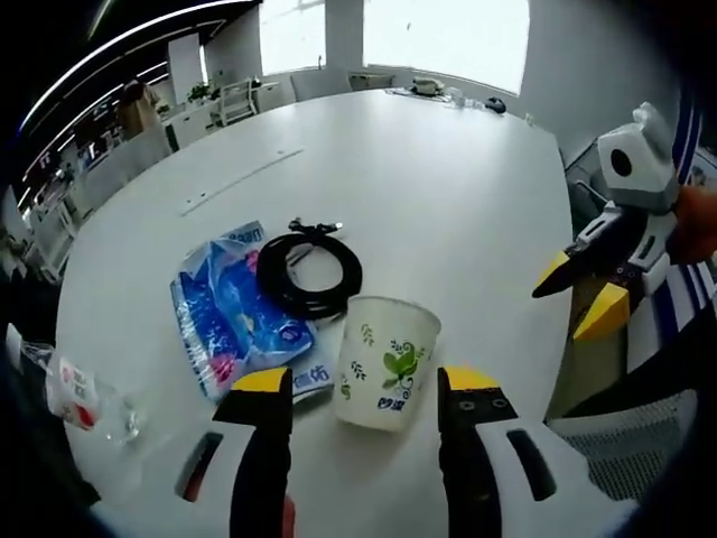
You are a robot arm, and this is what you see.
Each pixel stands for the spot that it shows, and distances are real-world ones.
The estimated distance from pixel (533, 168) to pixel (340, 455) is 71.7 centimeters.
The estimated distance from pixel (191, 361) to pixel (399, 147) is 52.8 centimeters.
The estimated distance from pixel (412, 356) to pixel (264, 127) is 81.4 centimeters.
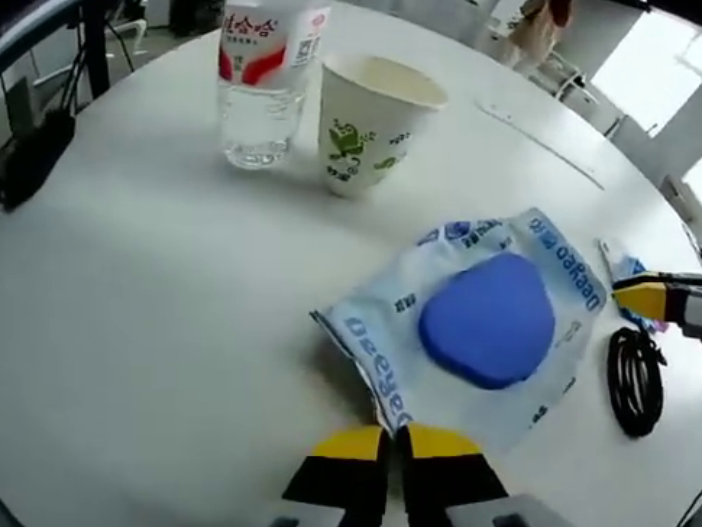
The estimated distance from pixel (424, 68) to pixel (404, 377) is 48.6 centimeters.
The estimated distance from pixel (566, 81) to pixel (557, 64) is 21.0 centimeters.
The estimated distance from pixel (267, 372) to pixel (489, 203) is 21.9 centimeters.
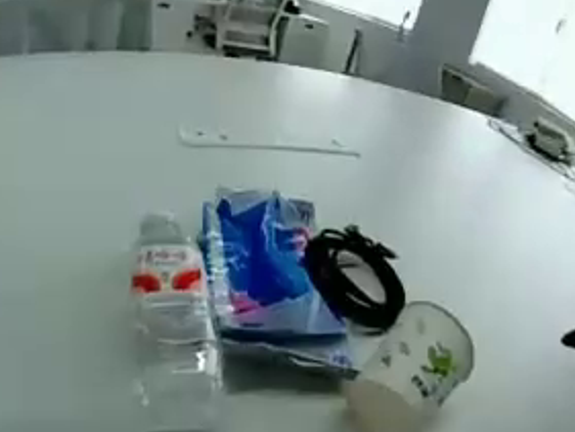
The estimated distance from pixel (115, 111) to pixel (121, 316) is 43.2 centimeters.
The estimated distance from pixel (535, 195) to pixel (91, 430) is 100.1 centimeters.
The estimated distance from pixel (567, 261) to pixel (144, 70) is 89.5 centimeters.
